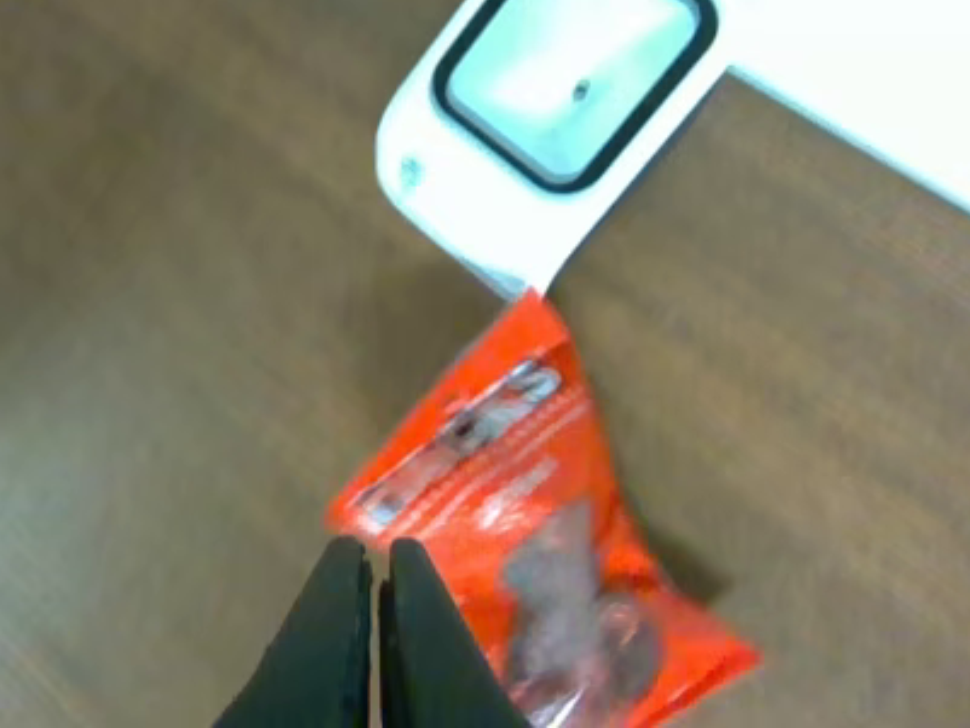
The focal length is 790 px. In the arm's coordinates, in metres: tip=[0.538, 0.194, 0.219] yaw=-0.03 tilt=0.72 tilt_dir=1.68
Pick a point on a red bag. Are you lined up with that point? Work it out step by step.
Red bag: at (487, 484)
Spot straight below the gripper: (441, 536)
Error right in the image ~ 0.019 m
Error up in the image ~ 0.021 m
Image right, in the arm's axes = (cos(yaw), sin(yaw)) = (cos(-0.03), sin(-0.03)) = (1.000, -0.030)
Image up, in the arm's axes = (-sin(yaw), cos(yaw)) = (0.030, 1.000)
Move = error right * image right + error up * image up = 0.019 * (1.000, -0.030) + 0.021 * (0.030, 1.000) = (0.020, 0.020) m
Target = tip + move = (0.538, 0.194) + (0.020, 0.020) = (0.558, 0.214) m
Distance to move = sqrt(0.020**2 + 0.020**2) = 0.028 m
Lined up (within 0.02 m)? 0.028 >= 0.02, so no
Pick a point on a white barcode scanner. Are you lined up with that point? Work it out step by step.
White barcode scanner: at (574, 61)
Spot straight below the gripper: (441, 536)
Error right in the image ~ 0.053 m
Error up in the image ~ 0.164 m
Image right, in the arm's axes = (cos(yaw), sin(yaw)) = (cos(-0.03), sin(-0.03)) = (1.000, -0.030)
Image up, in the arm's axes = (-sin(yaw), cos(yaw)) = (0.030, 1.000)
Move = error right * image right + error up * image up = 0.053 * (1.000, -0.030) + 0.164 * (0.030, 1.000) = (0.058, 0.162) m
Target = tip + move = (0.538, 0.194) + (0.058, 0.162) = (0.596, 0.356) m
Distance to move = sqrt(0.058**2 + 0.162**2) = 0.172 m
Lined up (within 0.02 m)? 0.172 >= 0.02, so no
